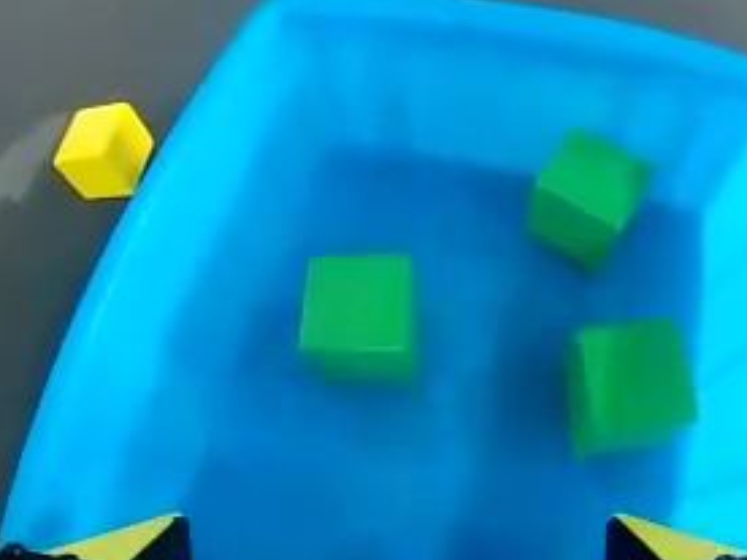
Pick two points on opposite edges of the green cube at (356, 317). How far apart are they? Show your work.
Actual size: about 3.1 cm
Endpoints: (301, 317), (415, 317)
Apparent size = 415 - 301 = 114 px
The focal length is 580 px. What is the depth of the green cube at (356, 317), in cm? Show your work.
Depth = focal length * actual size / apparent size = 580 * 3.1 / 114 = 15.8 cm
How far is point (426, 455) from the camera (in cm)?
16.8
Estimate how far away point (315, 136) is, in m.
0.204
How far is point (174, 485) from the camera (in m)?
0.163
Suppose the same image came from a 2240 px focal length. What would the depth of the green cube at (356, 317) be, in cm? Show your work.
Depth = focal length * actual size / apparent size = 2240 * 3.1 / 114 = 60.9 cm
